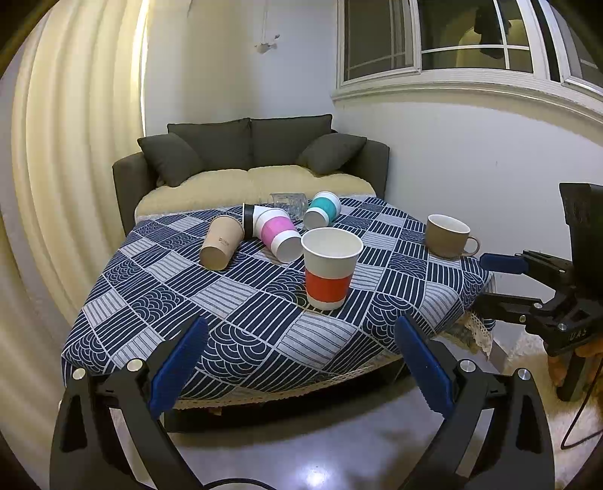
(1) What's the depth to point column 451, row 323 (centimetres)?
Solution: 36.6 cm.
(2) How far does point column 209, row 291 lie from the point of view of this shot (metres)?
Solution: 0.325 m.
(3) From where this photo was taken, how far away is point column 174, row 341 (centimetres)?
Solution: 8.2 cm.
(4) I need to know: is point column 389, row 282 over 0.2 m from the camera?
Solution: Yes.
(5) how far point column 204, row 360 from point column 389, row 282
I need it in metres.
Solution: 0.285 m.
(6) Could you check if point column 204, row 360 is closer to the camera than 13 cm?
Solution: No.
